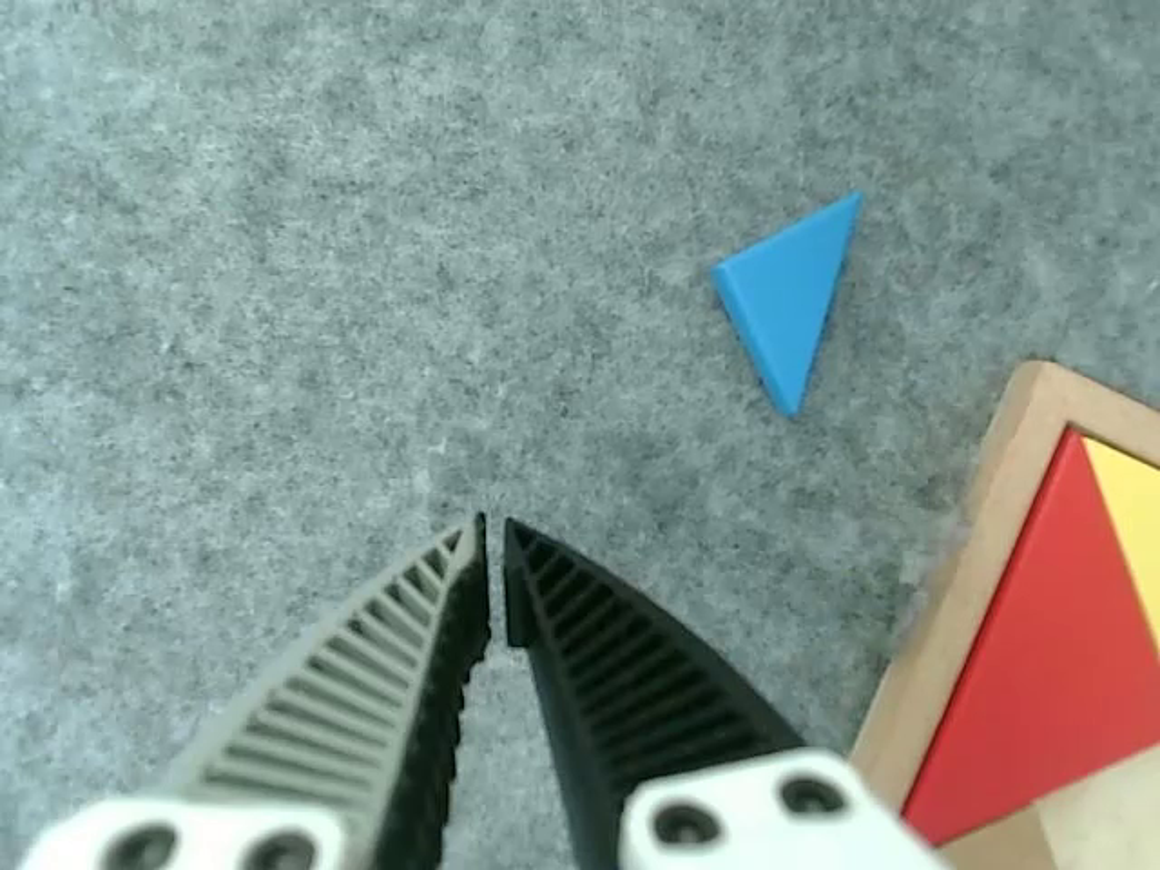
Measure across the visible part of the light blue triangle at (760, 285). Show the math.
True size ~ 2.5 cm
Edges: (713, 271), (830, 306)
Size in pixels = sqrt((830 - 713)**2 + (306 - 271)**2) = 122 px
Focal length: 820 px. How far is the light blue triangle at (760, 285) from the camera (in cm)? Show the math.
Distance from the camera = focal length * true size / size in pixels = 820 * 2.5 / 122 = 16.8 cm
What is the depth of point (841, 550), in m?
0.172
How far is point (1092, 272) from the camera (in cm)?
17.9
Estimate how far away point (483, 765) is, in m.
0.166
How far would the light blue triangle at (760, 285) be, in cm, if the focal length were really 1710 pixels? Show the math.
Distance from the camera = focal length * true size / size in pixels = 1710 * 2.5 / 122 = 35.0 cm
